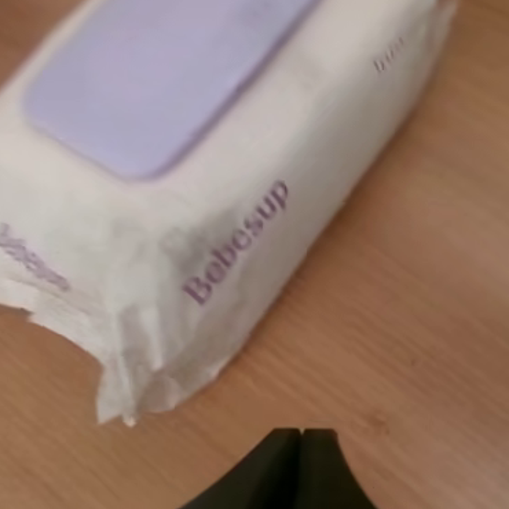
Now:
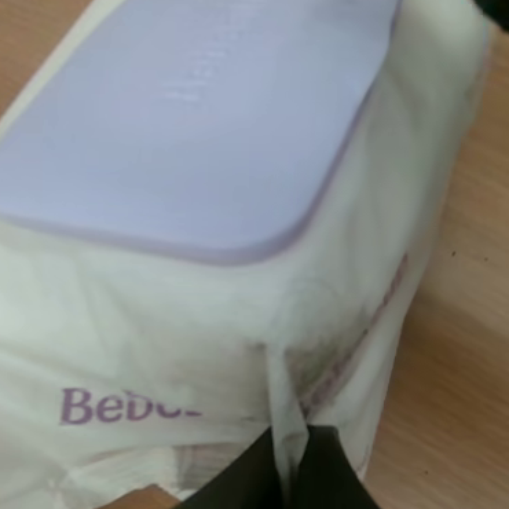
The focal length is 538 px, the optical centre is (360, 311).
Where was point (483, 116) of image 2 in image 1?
[452, 47]
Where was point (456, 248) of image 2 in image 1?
[408, 161]
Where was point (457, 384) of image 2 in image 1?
[391, 265]
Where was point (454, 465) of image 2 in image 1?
[379, 323]
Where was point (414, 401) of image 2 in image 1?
[356, 276]
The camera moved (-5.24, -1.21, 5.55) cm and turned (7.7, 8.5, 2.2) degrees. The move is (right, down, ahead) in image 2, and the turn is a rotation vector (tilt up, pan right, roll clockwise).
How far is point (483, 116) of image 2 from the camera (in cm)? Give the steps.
Match in image 1: (452, 47)
Lens distortion: small
Corrected for the turn = (452, 47) rotated by (-7.7, -8.5, -2.2) degrees = (360, 133)
Disparity in x = 360 − 483 = -123 px
Pixels from centre = 360 − 360 = 0 px
Depth = (focal length × move right − pixels from centre × move ahead) ÷ disparity = (538 × (-5.24) − 0 × 5.55) ÷ (-123) = (-2819.12 − 0) ÷ (-123) = -2819.12 ÷ (-123) = 22.9 cm
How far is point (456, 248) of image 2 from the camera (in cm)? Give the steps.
Match in image 1: (408, 161)
Lens distortion: small
Corrected for the turn = (408, 161) rotated by (-7.7, -8.5, -2.2) degrees = (323, 237)
Disparity in x = 323 − 456 = -133 px
Pixels from centre = 323 − 360 = -37 px
Depth = (focal length × move right − pixels from centre × move ahead) ÷ disparity = (538 × (-5.24) − (-37) × 5.55) ÷ (-133) = (-2819.12 − (-205.35)) ÷ (-133) = -2613.77 ÷ (-133) = 19.7 cm
